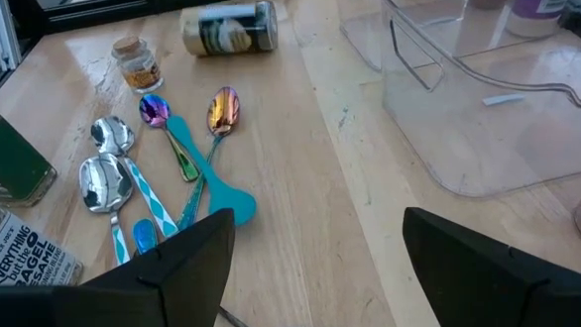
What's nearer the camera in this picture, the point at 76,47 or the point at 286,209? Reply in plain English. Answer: Depth-wise, of the point at 76,47 and the point at 286,209, the nearer is the point at 286,209.
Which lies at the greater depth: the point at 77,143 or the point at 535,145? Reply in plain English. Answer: Out of the point at 77,143 and the point at 535,145, the one further from the camera is the point at 77,143.
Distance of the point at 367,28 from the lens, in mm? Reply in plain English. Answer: The distance between the lens and the point at 367,28 is 378 mm.
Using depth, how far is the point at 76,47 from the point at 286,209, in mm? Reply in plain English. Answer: Measured in 3D, the distance from the point at 76,47 to the point at 286,209 is 474 mm.
